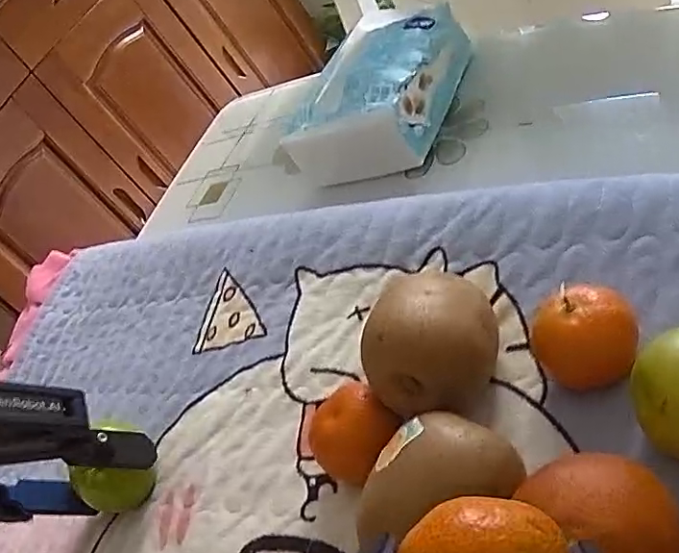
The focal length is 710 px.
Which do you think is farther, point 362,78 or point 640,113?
point 362,78

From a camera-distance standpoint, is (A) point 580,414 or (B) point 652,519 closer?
(B) point 652,519

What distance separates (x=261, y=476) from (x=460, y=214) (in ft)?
0.513

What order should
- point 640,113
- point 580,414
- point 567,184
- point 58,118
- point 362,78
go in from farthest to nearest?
point 58,118
point 362,78
point 640,113
point 567,184
point 580,414

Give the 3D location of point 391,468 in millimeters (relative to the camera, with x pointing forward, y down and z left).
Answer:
(233, 64, -17)

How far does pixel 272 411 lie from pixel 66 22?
125.7 centimetres

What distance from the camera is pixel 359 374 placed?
327mm

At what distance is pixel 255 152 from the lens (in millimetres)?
596

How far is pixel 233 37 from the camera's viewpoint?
1.679 metres

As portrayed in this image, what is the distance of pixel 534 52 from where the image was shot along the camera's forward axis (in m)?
0.477

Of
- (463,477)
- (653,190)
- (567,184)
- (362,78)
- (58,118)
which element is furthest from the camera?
(58,118)

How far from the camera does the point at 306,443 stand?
319 millimetres

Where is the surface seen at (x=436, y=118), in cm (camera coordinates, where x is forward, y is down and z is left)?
(46.1, -10.4, -6.0)

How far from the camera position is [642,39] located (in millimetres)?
425

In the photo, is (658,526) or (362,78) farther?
(362,78)

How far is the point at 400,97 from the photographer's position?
0.433 metres

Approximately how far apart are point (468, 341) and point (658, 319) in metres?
0.076

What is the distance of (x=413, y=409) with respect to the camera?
10.40 inches

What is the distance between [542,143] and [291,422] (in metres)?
0.216

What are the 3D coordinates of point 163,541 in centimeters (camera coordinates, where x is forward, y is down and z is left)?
(33.1, 12.6, 9.1)

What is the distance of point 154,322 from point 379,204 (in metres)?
0.166

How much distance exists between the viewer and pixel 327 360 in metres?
0.345

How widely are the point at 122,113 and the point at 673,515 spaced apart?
4.704 feet
